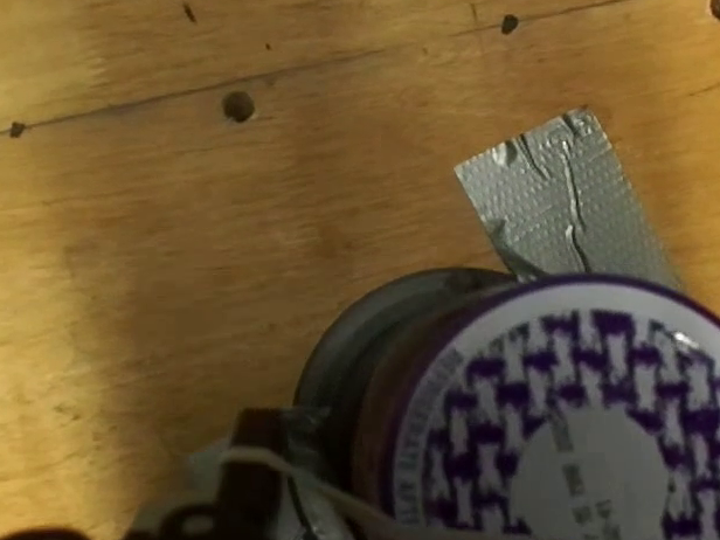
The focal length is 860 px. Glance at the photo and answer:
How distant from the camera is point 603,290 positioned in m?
0.147

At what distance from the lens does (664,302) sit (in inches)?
5.82

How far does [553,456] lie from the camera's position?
0.143 m

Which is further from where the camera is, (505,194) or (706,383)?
(505,194)

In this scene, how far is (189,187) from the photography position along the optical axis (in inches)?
10.64

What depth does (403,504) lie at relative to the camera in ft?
0.466

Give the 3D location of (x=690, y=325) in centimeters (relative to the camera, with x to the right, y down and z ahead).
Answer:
(5.7, 1.0, 14.8)

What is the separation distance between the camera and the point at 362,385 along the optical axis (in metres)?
0.250

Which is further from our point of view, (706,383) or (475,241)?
(475,241)

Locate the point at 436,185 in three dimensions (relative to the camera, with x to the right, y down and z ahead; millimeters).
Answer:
(24, -27, 274)

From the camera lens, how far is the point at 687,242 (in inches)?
10.85

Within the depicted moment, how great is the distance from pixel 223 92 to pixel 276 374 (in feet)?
0.297

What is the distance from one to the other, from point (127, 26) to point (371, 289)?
11.3 cm

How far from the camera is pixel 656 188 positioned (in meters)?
0.277

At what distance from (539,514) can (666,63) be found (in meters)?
0.189

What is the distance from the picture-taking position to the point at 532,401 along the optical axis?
14.5 cm

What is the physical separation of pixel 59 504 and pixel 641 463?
18.5 cm

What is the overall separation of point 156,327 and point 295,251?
0.049m

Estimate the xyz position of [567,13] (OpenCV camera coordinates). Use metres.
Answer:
(0.066, -0.082, 0.281)

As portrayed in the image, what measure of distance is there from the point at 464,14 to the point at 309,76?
54 mm

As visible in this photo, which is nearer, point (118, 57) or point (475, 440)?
point (475, 440)
